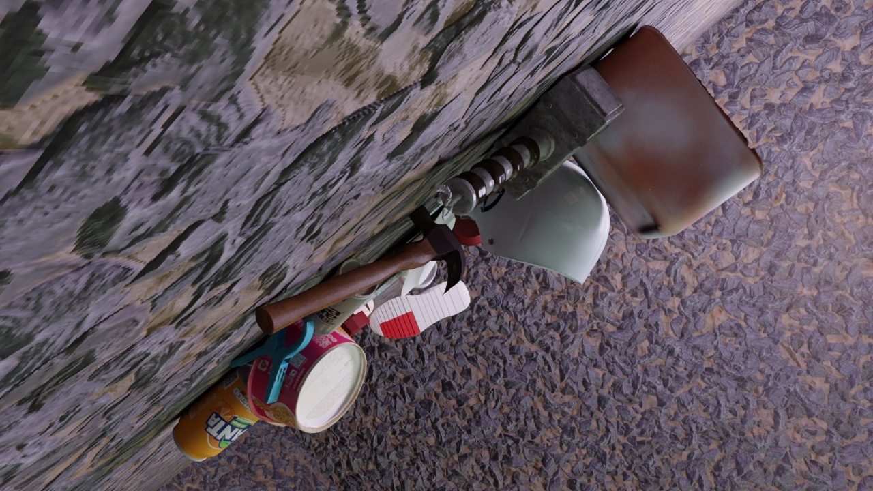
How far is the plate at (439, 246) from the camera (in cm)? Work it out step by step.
Edge pixels: (420, 206), (458, 281)
True size parallel to the image plane ≈ 14.4 cm
Size in the image = √((458 − 420)² + (281 − 206)²) = 84 px
Focal length ≈ 630 px
Depth = focal length × true size ÷ size in the image = 630 × 14.4 ÷ 84 = 108.0 cm
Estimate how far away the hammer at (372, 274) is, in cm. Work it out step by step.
Edge pixels: (270, 334), (443, 225)
True size parallel to the image plane ≈ 23.7 cm
Size in the image = √((443 − 270)² + (334 − 225)²) = 204 px
Depth = focal length × true size ÷ size in the image = 630 × 23.7 ÷ 204 = 73.2 cm
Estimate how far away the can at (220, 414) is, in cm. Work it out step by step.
Edge pixels: (176, 444), (246, 385)
True size parallel to the image plane ≈ 13.4 cm
Size in the image = √((246 − 176)² + (444 − 385)²) = 92 px
Depth = focal length × true size ÷ size in the image = 630 × 13.4 ÷ 92 = 91.8 cm
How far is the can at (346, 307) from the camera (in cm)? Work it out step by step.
Edge pixels: (362, 262), (316, 335)
True size parallel to the image plane ≈ 11.2 cm
Size in the image = √((362 − 316)² + (335 − 262)²) = 86 px
Depth = focal length × true size ÷ size in the image = 630 × 11.2 ÷ 86 = 82.0 cm
